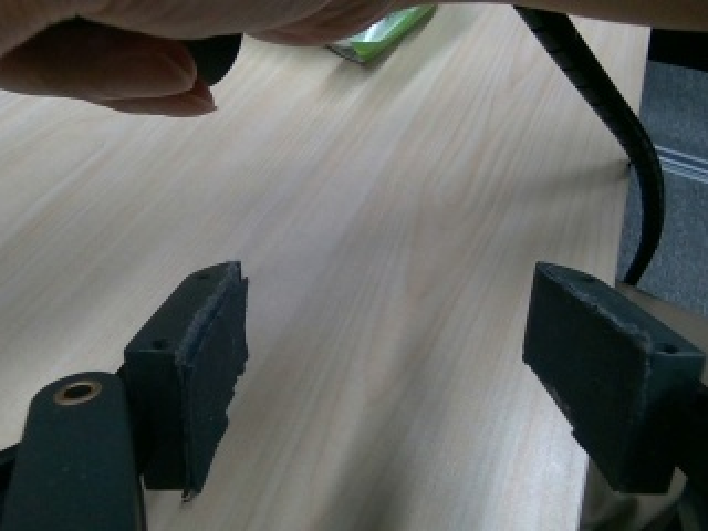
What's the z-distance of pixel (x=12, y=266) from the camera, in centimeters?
approx. 18 cm

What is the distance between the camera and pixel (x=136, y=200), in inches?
approx. 8 in

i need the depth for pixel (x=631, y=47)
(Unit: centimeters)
approx. 29 cm

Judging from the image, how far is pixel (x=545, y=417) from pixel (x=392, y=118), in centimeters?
approx. 16 cm

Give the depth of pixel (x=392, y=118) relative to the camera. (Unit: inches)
approx. 10 in

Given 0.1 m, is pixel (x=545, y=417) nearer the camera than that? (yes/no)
no

